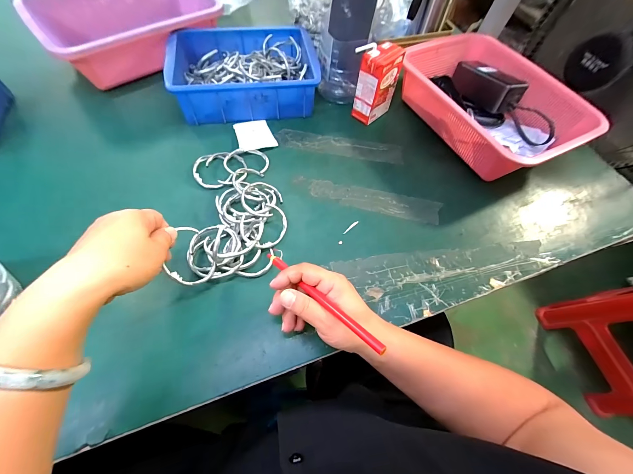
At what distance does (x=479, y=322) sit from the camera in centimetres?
103.1

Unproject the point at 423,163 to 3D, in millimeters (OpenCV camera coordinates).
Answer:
(182, -125, 451)

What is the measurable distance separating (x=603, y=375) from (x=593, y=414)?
6.28 inches

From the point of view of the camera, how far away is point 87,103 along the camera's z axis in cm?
46.2

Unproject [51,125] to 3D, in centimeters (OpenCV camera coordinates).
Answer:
(-43.0, -18.1, 43.2)

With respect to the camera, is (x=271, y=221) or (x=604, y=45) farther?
(x=604, y=45)

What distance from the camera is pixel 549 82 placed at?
1.469 ft

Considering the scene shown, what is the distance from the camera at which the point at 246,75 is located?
0.439 meters

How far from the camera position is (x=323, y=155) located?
1.456 feet

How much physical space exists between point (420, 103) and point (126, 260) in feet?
1.637

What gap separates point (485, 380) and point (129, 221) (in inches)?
15.02

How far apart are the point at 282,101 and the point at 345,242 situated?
26.9cm

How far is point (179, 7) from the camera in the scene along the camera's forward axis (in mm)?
589

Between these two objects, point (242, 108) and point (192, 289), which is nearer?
point (192, 289)

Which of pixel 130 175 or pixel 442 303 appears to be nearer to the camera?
pixel 442 303

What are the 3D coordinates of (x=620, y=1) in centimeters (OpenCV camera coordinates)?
(51.4, -39.9, 45.1)

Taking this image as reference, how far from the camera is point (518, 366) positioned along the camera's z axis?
101.3cm

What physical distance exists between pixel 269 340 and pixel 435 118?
1.448 ft

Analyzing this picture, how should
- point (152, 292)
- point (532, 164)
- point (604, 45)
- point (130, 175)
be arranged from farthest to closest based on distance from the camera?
point (604, 45), point (130, 175), point (532, 164), point (152, 292)

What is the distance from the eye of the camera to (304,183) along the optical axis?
0.417 metres

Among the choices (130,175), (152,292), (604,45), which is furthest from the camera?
(604,45)

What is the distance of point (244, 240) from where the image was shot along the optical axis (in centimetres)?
33.6

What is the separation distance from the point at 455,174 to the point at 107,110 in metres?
0.605
